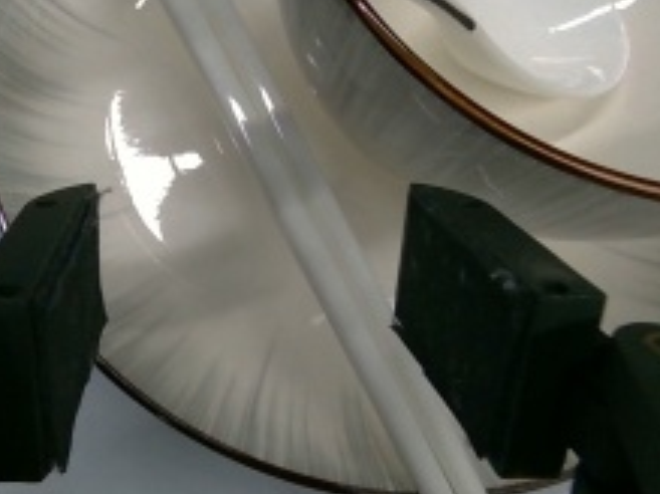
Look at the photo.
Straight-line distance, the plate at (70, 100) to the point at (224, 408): 3.0 inches.
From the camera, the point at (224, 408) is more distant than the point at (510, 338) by 1.8 inches.
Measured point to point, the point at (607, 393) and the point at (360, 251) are 3.2 inches apart.
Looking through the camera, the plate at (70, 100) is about 5.6 inches away.
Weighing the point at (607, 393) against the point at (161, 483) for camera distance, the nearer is the point at (607, 393).
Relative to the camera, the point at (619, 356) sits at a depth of 3.0 inches.
